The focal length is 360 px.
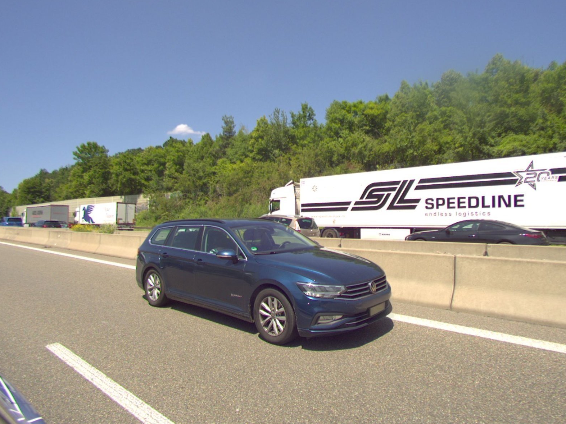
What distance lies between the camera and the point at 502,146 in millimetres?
28180

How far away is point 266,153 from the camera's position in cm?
5792

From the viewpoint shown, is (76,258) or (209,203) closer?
(76,258)

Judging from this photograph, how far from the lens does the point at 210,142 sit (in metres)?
68.7

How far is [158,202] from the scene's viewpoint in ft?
206

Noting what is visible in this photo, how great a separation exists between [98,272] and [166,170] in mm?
65776

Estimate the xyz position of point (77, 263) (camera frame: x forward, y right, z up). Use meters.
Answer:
(12.16, -6.87, -1.68)

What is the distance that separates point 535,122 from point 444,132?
7.94 metres

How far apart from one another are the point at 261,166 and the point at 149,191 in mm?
26282

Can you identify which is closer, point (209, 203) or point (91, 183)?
point (209, 203)

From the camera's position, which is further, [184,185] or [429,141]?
[184,185]

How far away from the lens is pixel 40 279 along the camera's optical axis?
29.7 ft

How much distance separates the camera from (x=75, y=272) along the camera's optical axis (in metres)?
9.97

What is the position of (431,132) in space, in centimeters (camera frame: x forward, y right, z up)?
(3668, 1534, 798)

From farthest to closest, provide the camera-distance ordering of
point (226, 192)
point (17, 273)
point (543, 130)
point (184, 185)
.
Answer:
point (184, 185) > point (226, 192) > point (543, 130) > point (17, 273)

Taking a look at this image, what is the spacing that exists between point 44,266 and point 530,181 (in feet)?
59.1

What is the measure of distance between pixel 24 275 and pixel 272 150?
1987 inches

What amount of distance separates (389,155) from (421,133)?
4.66 metres

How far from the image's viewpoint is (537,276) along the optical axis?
483 cm

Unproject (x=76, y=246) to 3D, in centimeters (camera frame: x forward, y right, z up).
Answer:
(1661, -945, -154)

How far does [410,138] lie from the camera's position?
34.7m

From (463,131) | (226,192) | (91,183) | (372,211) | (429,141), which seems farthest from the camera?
(91,183)

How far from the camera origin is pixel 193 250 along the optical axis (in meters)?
5.33
